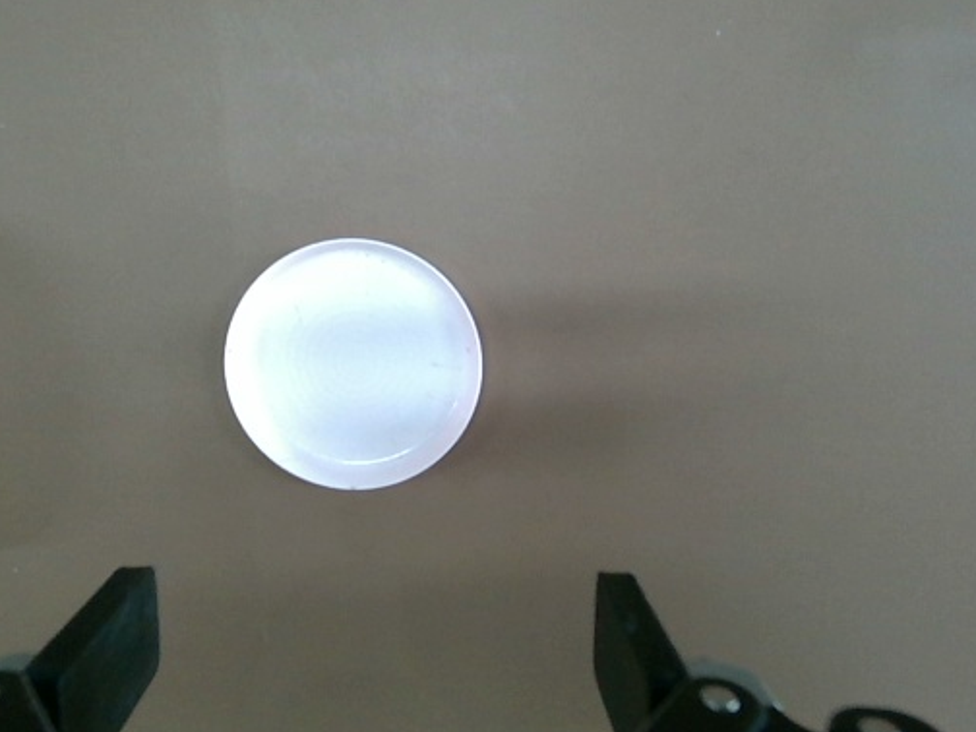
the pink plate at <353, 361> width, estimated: 19cm
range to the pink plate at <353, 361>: 55cm
